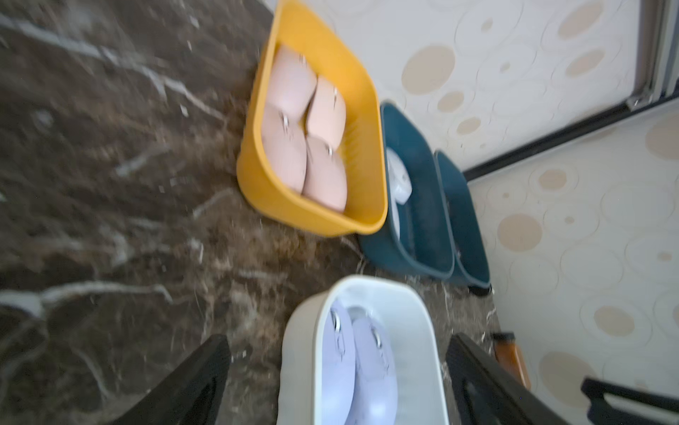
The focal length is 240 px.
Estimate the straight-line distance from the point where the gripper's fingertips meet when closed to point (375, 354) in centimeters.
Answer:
16.0

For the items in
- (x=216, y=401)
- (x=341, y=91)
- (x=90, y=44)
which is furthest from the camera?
(x=341, y=91)

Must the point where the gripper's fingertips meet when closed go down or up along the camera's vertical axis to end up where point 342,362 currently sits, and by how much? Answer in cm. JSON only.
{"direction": "down", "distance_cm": 6.5}

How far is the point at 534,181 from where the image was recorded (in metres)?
0.681

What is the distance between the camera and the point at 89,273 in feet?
0.457

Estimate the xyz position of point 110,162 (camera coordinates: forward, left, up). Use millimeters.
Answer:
(162, 155, 32)

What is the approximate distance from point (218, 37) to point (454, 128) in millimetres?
579

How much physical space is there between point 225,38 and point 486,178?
0.807 meters

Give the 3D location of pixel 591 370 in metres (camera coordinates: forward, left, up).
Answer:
(0.530, -0.573, -0.331)

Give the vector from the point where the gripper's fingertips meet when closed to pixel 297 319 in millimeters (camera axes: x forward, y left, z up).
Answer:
(101, 33, -33)

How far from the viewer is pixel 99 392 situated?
129 mm

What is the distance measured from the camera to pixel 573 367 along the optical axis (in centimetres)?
55.0

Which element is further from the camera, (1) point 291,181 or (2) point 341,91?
(2) point 341,91

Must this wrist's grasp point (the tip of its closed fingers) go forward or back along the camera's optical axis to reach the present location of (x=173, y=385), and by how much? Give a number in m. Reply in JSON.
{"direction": "back", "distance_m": 0.028}

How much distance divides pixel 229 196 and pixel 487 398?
21.1 centimetres

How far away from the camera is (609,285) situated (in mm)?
538

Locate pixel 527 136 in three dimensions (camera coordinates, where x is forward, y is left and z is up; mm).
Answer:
(670, -540, 201)

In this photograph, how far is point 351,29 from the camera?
410 millimetres

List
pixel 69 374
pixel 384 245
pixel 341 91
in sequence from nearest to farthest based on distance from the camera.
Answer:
1. pixel 69 374
2. pixel 384 245
3. pixel 341 91

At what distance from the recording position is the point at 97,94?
16.8 cm

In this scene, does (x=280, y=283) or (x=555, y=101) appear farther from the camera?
(x=555, y=101)

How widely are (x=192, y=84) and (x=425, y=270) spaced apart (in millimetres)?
307

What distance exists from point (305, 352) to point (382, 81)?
1.637 ft

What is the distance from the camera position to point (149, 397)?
64 millimetres

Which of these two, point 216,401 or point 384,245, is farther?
point 384,245

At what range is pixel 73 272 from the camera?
13.5cm

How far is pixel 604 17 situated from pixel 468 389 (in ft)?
2.118
